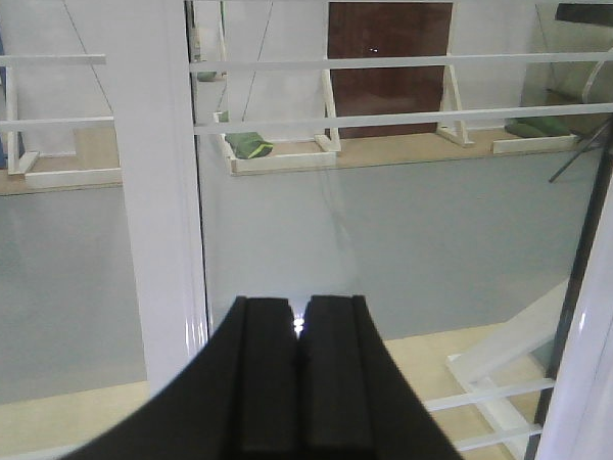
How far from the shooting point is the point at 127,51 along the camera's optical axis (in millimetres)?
478

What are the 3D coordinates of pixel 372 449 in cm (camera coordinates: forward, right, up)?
(7.0, 0.9, -3.0)

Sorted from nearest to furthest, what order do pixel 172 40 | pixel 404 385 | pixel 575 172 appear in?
1. pixel 404 385
2. pixel 172 40
3. pixel 575 172

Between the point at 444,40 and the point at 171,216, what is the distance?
0.37 metres

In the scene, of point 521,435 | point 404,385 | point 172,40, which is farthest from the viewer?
point 521,435

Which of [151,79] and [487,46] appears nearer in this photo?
[151,79]

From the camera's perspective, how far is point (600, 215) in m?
0.74

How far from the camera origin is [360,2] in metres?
0.53

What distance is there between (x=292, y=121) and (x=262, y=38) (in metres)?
0.10

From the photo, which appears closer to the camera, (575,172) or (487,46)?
(487,46)

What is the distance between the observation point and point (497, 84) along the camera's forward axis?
614mm

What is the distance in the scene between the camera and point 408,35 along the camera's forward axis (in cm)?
55.6

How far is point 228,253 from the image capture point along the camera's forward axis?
0.63 m

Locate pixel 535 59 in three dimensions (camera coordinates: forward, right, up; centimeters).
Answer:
(61.2, 28.1, 20.9)

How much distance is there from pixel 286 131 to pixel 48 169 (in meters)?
0.26

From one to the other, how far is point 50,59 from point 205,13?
157mm

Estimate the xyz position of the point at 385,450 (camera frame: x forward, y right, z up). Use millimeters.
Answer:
(70, 11, -29)

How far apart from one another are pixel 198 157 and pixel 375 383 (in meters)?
0.49

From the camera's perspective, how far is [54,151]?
52.1 centimetres

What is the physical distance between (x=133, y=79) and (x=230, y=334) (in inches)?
17.95

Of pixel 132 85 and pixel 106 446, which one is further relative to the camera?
pixel 132 85

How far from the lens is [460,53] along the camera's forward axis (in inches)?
22.97

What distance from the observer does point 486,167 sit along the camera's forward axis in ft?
2.19
